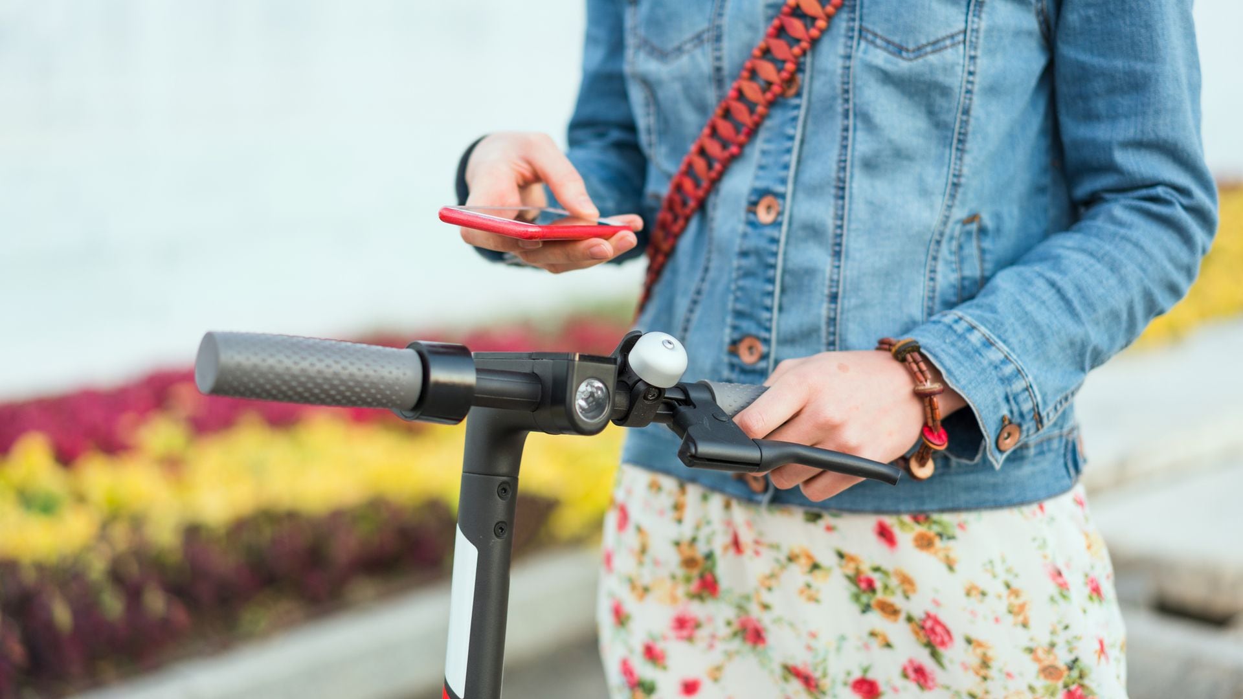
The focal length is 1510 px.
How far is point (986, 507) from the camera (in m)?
1.006
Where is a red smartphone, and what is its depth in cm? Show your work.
Position in the image: (529, 222)
Edge pixels: (440, 214), (629, 229)
Apparent span = √((629 − 440)² + (229 − 214)²) = 190 px
Real span ≈ 11.6 cm
Depth = focal length × real span / apparent span = 1510 × 11.6 / 190 = 92.2 cm
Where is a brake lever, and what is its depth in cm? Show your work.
Position in the image: (753, 454)
Edge pixels: (669, 424), (895, 481)
Apparent span = √((895 − 669)² + (481 − 424)²) = 233 px
Real span ≈ 12.5 cm
Depth = focal length × real span / apparent span = 1510 × 12.5 / 233 = 81.0 cm
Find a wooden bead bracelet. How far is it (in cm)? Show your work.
Position in the image: (930, 406)
Edge pixels: (907, 338), (931, 474)
Apparent span = √((931 − 907)² + (474 − 338)²) = 138 px
Real span ≈ 8.4 cm
Depth = focal length × real span / apparent span = 1510 × 8.4 / 138 = 91.9 cm
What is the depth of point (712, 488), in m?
1.094
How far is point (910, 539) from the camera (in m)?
1.009
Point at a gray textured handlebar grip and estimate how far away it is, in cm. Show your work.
Position in the image: (309, 369)
Edge pixels: (194, 362), (420, 380)
Apparent span = √((420 − 194)² + (380 − 362)²) = 227 px
Real span ≈ 11.0 cm
Depth = focal length × real span / apparent span = 1510 × 11.0 / 227 = 73.2 cm
